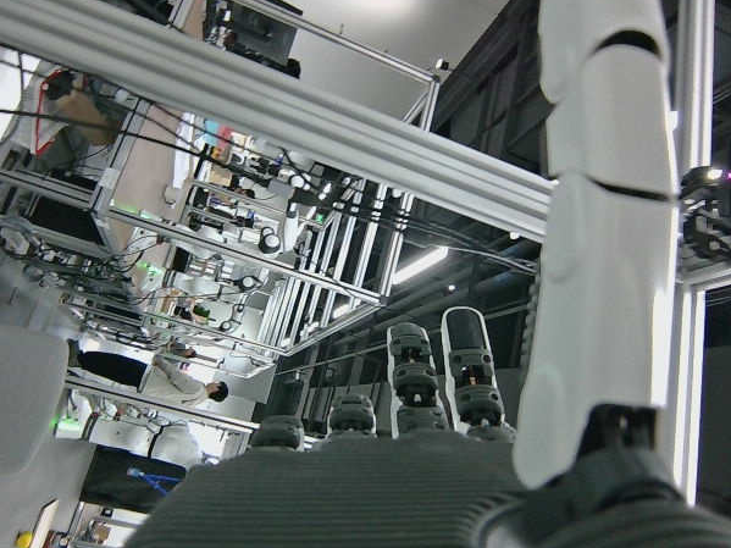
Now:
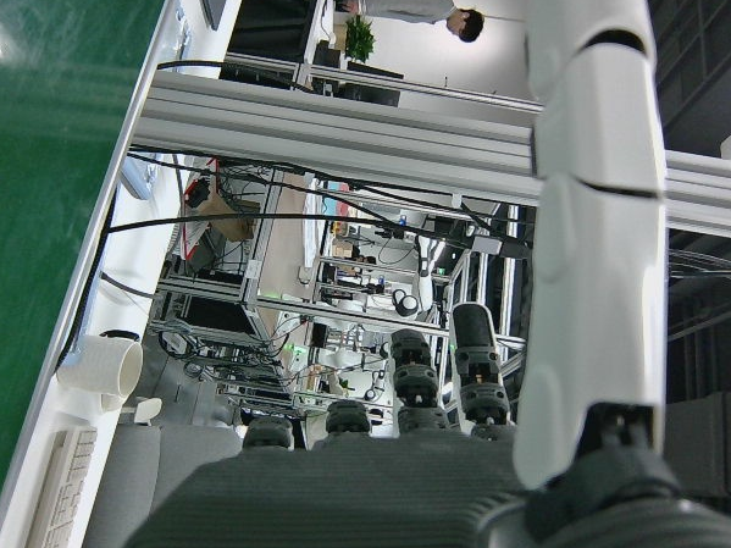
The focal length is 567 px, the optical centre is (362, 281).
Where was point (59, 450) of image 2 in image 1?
out of view
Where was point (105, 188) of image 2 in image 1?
out of view
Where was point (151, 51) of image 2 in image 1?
out of view
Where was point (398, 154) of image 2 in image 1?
[211, 91]
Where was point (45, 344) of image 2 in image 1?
out of view
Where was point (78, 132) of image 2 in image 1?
out of view
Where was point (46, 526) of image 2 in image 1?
out of view
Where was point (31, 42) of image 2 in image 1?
out of view
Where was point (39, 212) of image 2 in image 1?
out of view
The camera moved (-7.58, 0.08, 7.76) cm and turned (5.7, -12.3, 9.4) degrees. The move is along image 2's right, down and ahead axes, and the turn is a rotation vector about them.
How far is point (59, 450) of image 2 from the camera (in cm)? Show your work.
Same point in image 1: out of view, so can't triangulate
Estimated depth: about 83.5 cm
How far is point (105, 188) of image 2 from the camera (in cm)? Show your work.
Same point in image 1: out of view, so can't triangulate
Estimated depth: about 30.3 cm
